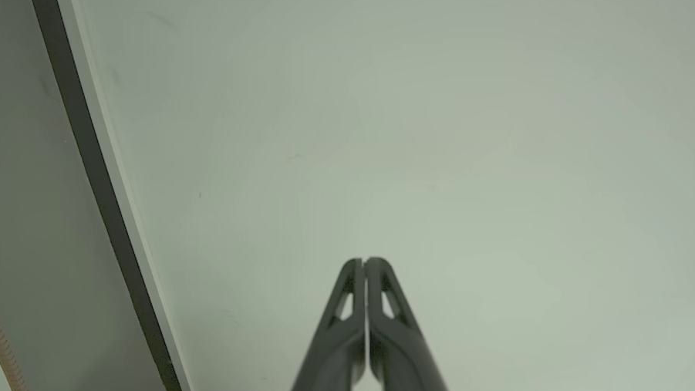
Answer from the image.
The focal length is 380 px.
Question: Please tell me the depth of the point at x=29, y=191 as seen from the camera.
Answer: 552 millimetres.

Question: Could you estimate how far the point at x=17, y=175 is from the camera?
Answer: 533 millimetres.

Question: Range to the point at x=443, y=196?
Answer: 655 millimetres.

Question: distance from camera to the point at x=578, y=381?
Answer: 799 millimetres.

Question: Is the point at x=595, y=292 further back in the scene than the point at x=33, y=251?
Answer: Yes.

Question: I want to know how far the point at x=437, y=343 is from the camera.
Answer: 780 millimetres.

